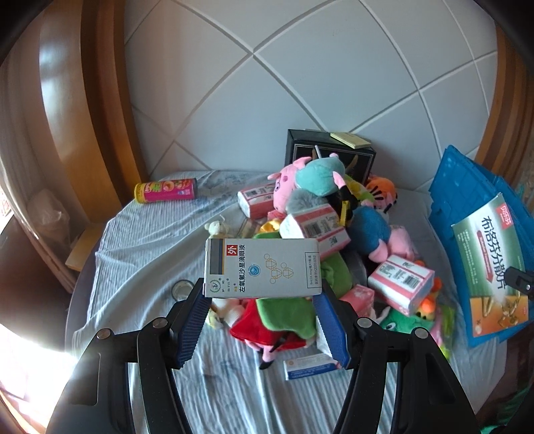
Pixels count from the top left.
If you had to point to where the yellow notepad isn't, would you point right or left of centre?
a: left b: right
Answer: a
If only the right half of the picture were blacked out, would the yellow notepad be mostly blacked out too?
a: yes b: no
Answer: a
